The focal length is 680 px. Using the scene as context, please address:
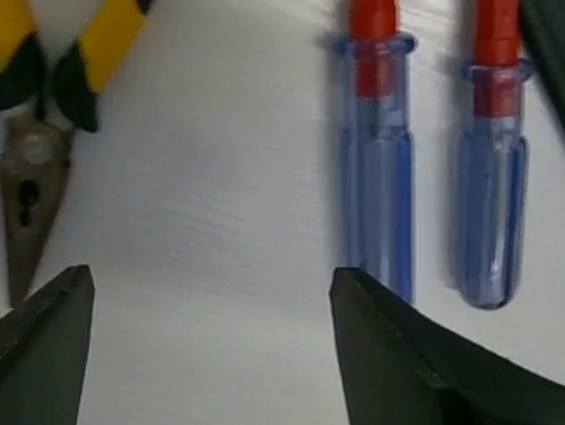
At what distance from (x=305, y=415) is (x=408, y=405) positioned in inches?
6.65

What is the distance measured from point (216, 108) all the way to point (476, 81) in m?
0.077

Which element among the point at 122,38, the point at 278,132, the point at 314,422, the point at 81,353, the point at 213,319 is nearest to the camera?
the point at 81,353

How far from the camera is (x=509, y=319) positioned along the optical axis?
0.245 metres

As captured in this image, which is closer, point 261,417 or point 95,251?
point 95,251

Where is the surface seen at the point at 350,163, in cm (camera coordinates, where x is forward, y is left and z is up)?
(20.6, -2.0, 1.5)

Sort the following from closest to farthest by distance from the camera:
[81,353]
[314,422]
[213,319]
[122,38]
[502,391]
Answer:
[502,391], [81,353], [122,38], [213,319], [314,422]

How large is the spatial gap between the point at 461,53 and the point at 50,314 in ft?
0.489

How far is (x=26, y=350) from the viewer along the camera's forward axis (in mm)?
96

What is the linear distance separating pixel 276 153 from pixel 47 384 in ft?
0.400

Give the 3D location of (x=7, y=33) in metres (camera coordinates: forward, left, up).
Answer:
(0.181, 0.078, 0.051)

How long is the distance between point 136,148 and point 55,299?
99 mm

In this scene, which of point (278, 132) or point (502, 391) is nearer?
point (502, 391)

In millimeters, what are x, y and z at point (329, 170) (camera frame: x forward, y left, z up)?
(218, -14, 14)

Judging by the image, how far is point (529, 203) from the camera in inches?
8.97

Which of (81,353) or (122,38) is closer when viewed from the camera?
(81,353)

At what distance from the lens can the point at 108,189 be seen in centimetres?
21.4

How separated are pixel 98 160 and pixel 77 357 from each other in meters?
0.094

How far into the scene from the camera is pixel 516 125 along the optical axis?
0.667 feet

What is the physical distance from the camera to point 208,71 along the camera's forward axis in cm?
20.2

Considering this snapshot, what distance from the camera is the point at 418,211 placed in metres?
0.225

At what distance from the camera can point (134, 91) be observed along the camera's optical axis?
7.98 inches

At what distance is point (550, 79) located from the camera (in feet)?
0.684
